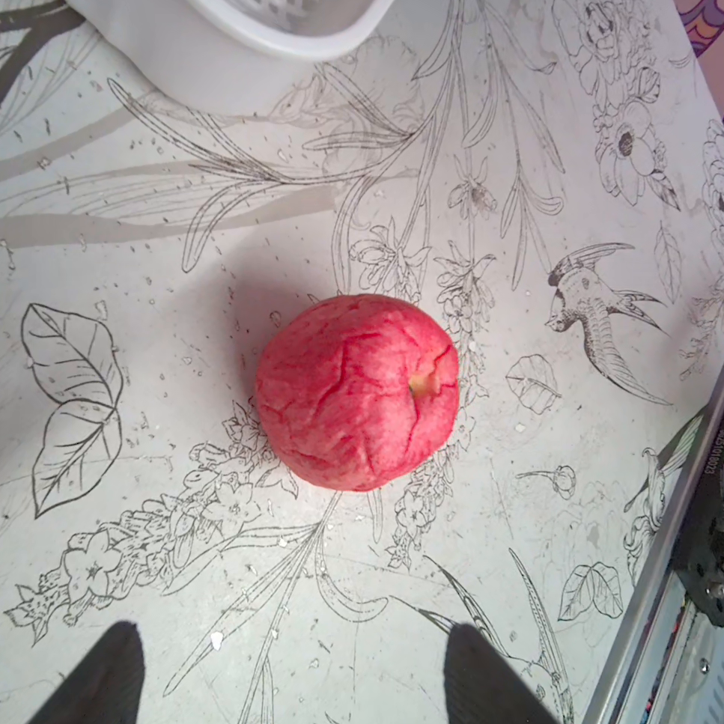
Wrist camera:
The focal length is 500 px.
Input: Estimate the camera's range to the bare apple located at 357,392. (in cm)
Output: The camera is separated from the bare apple located at 357,392 by 15.8cm.
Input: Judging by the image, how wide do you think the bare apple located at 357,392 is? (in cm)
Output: The real-world width of the bare apple located at 357,392 is close to 7.3cm.
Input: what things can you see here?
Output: a wrinkled red apple, a white plastic container, a patterned white surface, dark gripper fingers
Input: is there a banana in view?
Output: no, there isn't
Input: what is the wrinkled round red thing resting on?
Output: a white surface with plant and bird drawings
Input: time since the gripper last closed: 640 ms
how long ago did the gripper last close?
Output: 640 ms
